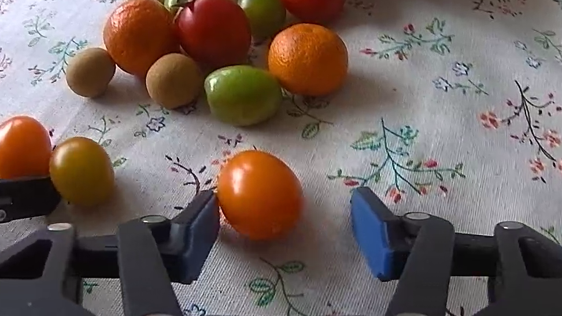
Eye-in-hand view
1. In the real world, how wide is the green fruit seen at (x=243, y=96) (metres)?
About 0.031 m
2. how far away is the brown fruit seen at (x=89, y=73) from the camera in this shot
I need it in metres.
About 0.200 m
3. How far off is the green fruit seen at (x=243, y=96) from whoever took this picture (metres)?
About 0.179 m
